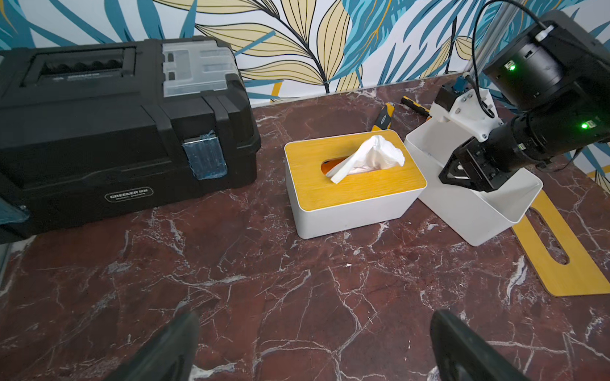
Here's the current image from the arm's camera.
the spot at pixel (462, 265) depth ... 41.1 centimetres
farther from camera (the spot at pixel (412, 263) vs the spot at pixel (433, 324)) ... the spot at pixel (412, 263)
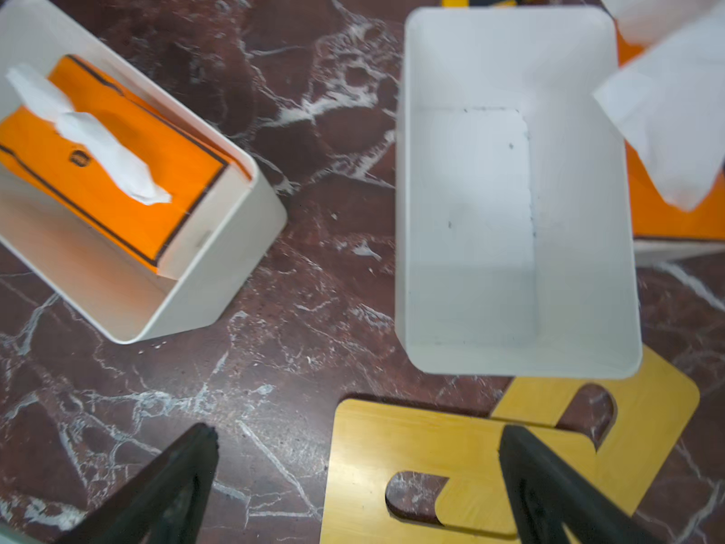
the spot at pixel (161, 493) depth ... 7.4 centimetres
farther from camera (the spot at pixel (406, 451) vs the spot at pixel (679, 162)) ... the spot at pixel (406, 451)
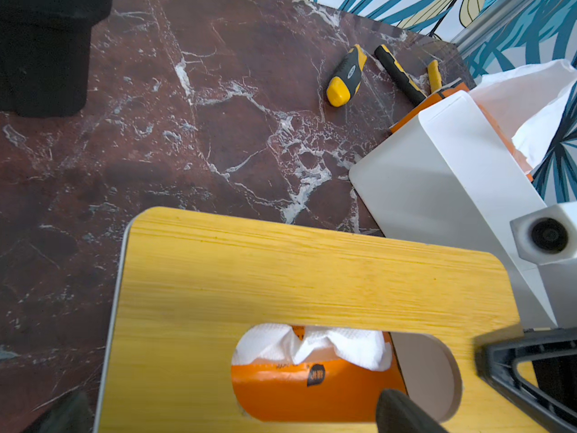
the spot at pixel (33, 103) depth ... 18.5 centimetres
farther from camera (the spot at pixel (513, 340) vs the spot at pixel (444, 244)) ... the spot at pixel (444, 244)
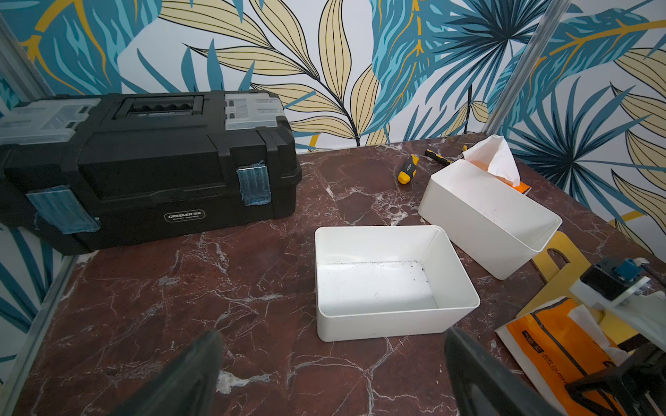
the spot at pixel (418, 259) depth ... 44.2 centimetres
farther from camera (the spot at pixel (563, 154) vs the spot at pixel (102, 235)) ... the spot at pixel (563, 154)
